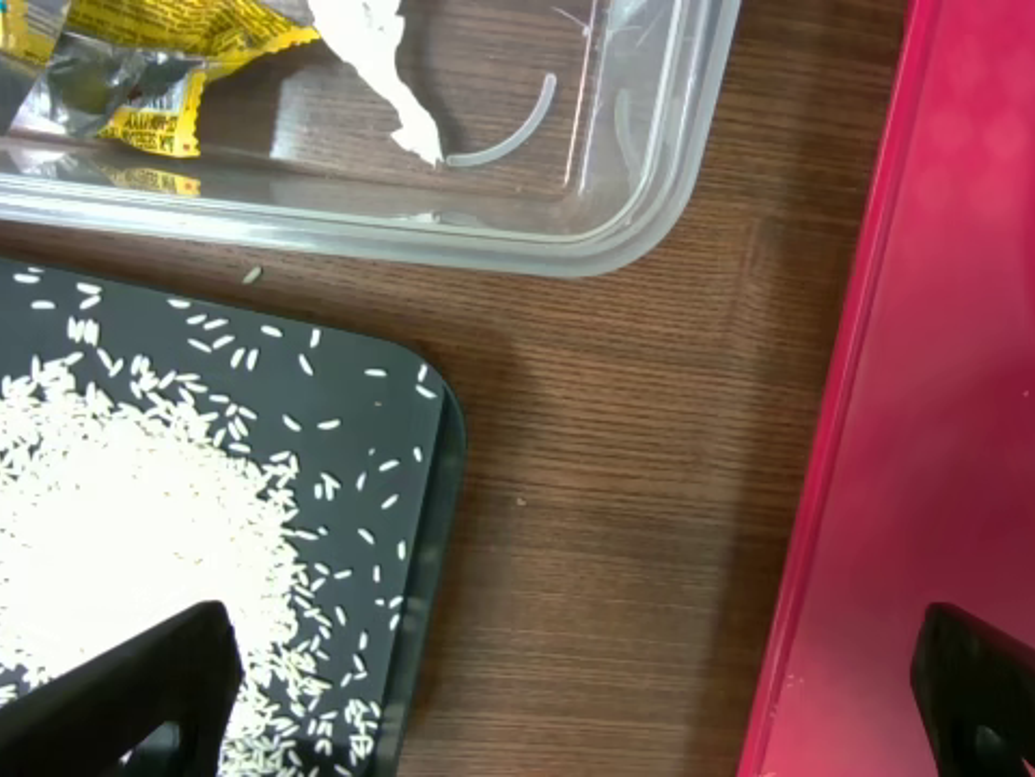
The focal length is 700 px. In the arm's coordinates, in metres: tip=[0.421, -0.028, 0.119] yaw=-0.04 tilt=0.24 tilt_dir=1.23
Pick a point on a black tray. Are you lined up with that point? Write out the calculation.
Black tray: pixel (395, 411)
Spot straight below the gripper: (549, 404)
Offset right in the image ≈ -0.047 m
Offset up in the image ≈ -0.001 m
Image right, in the arm's axes = (cos(yaw), sin(yaw)) = (cos(-0.04), sin(-0.04)) = (0.999, -0.040)
Image up, in the arm's axes = (-sin(yaw), cos(yaw)) = (0.040, 0.999)
Move = offset right * image right + offset up * image up = -0.047 * (0.999, -0.040) + (-0.001) * (0.040, 0.999) = (-0.047, 0.001) m
Goal = tip + move = (0.421, -0.028) + (-0.047, 0.001) = (0.374, -0.027) m
Distance to move = sqrt((-0.047)^2 + 0.001^2) = 0.047 m
Lined up (within 0.02 m)? 0.047 >= 0.02, so no
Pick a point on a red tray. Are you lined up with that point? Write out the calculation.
Red tray: pixel (1033, 495)
Spot straight below the gripper: (549, 404)
Offset right in the image ≈ 0.168 m
Offset up in the image ≈ -0.033 m
Image right, in the arm's axes = (cos(yaw), sin(yaw)) = (cos(-0.04), sin(-0.04)) = (0.999, -0.040)
Image up, in the arm's axes = (-sin(yaw), cos(yaw)) = (0.040, 0.999)
Move = offset right * image right + offset up * image up = 0.168 * (0.999, -0.040) + (-0.033) * (0.040, 0.999) = (0.167, -0.040) m
Goal = tip + move = (0.421, -0.028) + (0.167, -0.040) = (0.588, -0.068) m
Distance to move = sqrt(0.167^2 + (-0.040)^2) = 0.172 m
Lined up (within 0.02 m)? 0.172 >= 0.02, so no
